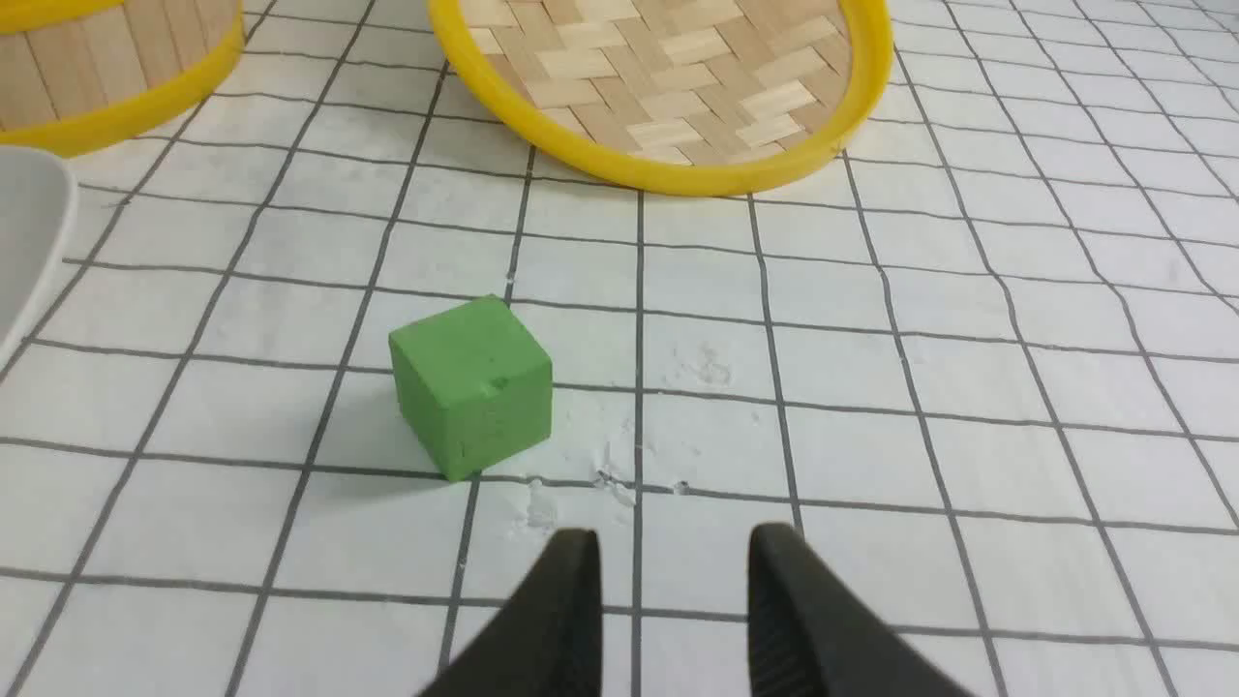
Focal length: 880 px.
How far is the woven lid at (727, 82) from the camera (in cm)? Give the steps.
Real size ≈ 15.4 cm
Edge pixels: (508, 82), (847, 82)
Apparent size = 847 − 508 = 339 px
Depth = focal length × real size ÷ apparent size = 880 × 15.4 ÷ 339 = 40.0 cm
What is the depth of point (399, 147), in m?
0.371
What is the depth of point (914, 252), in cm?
35.9
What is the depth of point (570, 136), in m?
0.355
